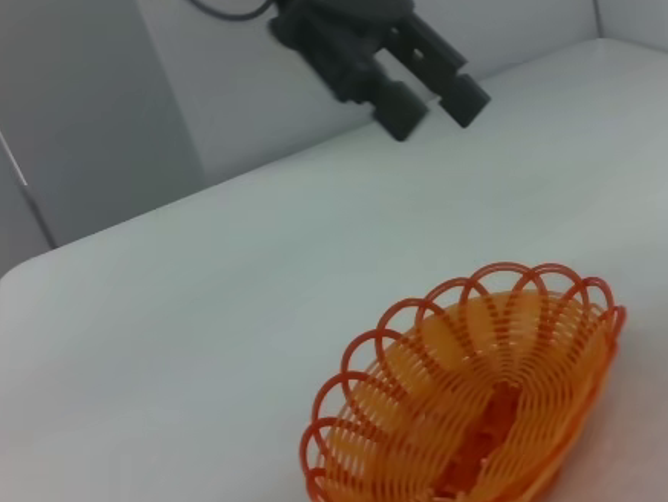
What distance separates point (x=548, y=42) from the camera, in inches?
34.0 in
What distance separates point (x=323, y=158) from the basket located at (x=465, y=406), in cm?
41.1 cm
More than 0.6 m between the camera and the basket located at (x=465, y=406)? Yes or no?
No
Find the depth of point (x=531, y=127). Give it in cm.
72.8 cm
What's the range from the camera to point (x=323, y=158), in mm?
815 mm
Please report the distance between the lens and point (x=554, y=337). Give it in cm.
43.2 cm
